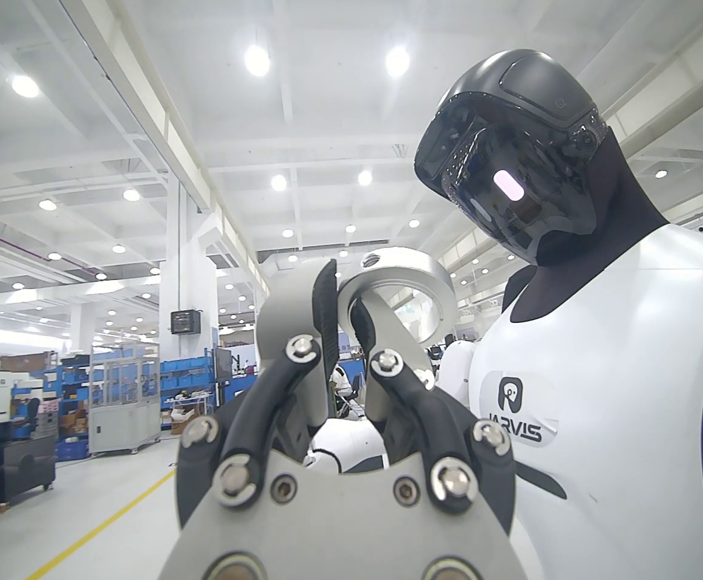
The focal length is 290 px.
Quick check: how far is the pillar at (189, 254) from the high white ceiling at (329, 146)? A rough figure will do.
3.8 meters.
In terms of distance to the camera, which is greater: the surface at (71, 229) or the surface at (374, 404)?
The surface at (71, 229).
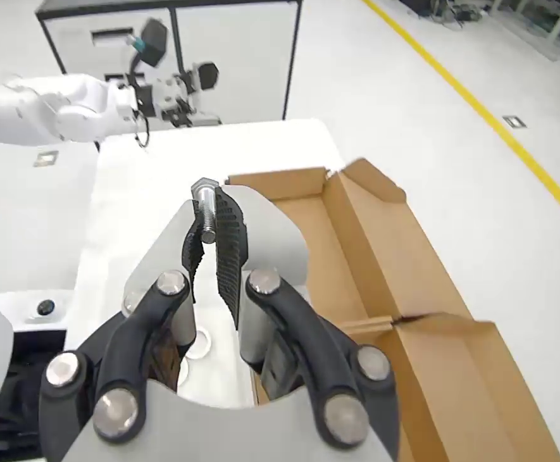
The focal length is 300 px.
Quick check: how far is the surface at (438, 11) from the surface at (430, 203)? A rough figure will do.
2.6 meters.
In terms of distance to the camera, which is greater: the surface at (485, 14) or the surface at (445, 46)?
The surface at (485, 14).
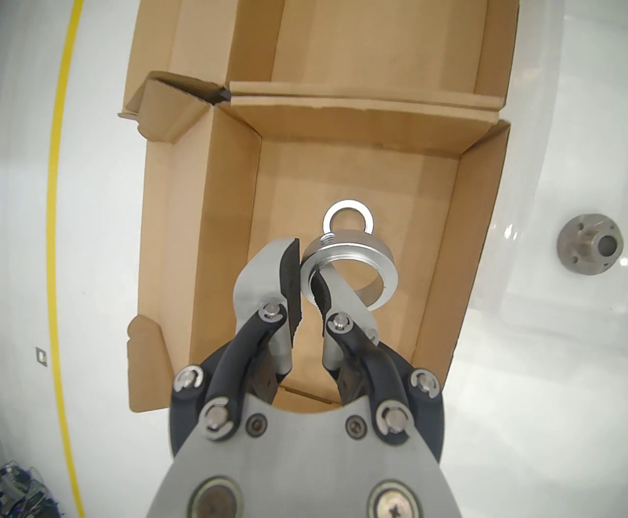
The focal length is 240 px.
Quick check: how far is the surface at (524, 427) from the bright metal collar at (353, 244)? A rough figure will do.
0.3 meters.
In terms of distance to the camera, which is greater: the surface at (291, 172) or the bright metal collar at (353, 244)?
The surface at (291, 172).
